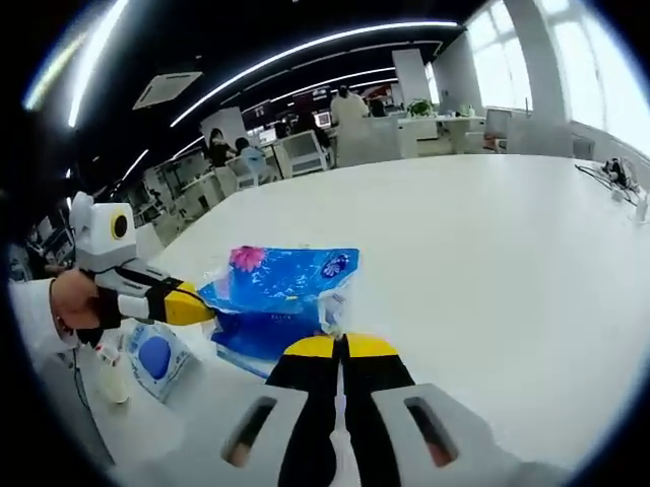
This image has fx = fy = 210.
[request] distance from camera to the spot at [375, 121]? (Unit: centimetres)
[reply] about 131.6 centimetres
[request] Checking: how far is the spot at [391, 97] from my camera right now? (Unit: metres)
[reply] about 4.717 metres
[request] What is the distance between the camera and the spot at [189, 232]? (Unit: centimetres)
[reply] about 75.1 centimetres
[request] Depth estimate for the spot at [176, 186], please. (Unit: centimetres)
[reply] about 440.4 centimetres
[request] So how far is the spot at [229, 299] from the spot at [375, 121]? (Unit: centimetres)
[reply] about 148.8 centimetres
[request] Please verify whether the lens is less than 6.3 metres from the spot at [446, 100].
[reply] yes
